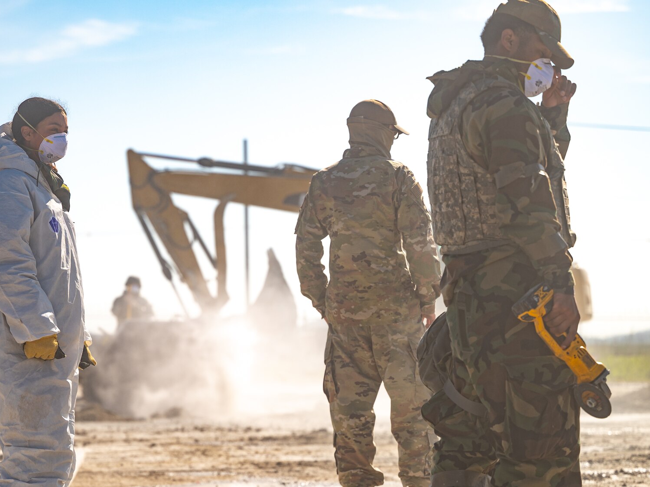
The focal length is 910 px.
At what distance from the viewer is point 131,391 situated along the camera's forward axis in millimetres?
13130

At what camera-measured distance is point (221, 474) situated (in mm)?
6646

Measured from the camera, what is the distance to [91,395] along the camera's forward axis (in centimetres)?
1349

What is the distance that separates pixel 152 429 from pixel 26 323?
7.70 metres

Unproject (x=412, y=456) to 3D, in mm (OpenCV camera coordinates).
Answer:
(436, 1060, 4521)

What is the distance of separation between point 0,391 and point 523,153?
219cm

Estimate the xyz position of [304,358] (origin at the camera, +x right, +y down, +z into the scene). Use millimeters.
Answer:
(-543, 3088, 24342)

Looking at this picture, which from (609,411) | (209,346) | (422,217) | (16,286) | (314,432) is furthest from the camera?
(209,346)

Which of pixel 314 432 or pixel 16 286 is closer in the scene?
pixel 16 286

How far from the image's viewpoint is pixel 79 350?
3.73 meters

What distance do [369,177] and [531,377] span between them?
1.91m

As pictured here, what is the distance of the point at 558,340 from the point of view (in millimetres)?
3044

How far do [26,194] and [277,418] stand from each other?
349 inches

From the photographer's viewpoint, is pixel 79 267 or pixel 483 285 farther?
pixel 79 267

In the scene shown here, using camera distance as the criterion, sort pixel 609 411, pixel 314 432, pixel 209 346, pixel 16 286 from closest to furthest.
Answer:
pixel 609 411
pixel 16 286
pixel 314 432
pixel 209 346

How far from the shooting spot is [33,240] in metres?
3.69

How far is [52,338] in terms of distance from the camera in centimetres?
353

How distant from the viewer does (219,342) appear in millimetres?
13206

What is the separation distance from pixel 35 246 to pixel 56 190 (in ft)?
1.31

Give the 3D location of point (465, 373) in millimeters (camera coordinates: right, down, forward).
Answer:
(510, 474, 3313)

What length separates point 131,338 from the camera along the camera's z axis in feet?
43.1

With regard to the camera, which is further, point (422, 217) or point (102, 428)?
point (102, 428)

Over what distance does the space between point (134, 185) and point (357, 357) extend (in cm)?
1079
